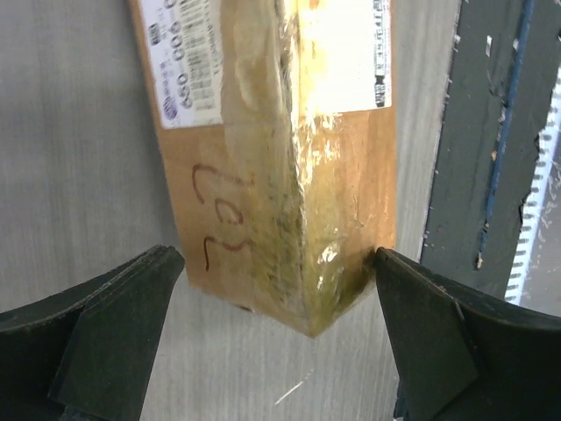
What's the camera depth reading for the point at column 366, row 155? 13.1 cm.
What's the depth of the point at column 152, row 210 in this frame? 18.0 cm.
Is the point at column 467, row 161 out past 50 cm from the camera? No.
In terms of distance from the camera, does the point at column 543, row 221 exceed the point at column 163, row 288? Yes.
